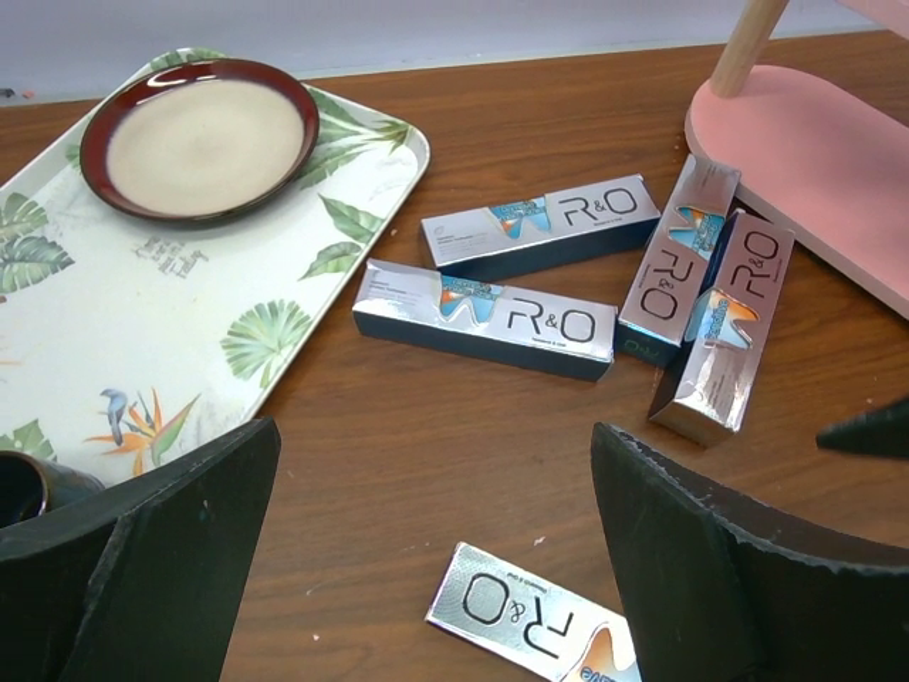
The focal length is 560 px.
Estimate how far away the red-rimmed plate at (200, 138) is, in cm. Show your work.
Real size ≈ 20.0 cm
Edge pixels: (81, 156), (316, 126)
Apparent size = √((316 − 81)² + (156 − 126)²) = 237 px
Depth = focal length × real size / apparent size = 560 × 20.0 / 237 = 47.3 cm
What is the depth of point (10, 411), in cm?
38.7
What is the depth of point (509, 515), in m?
0.370
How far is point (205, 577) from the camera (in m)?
0.105
